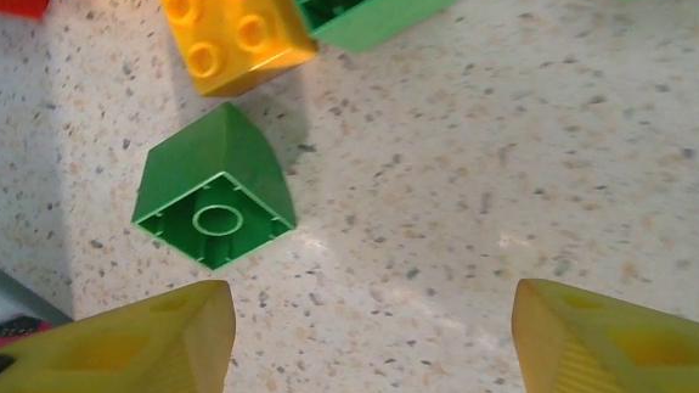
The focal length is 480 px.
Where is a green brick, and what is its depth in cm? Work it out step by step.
Pixel: (213, 198)
Opposite edges: (148, 231), (275, 156)
Size in the image = sqrt((275 - 148)**2 + (231 - 156)**2) = 147 px
Real size ~ 4.0 cm
Distance = focal length * real size / size in the image = 480 * 4.0 / 147 = 13.1 cm
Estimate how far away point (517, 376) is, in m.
0.133
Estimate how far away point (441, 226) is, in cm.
13.6
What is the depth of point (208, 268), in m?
0.140
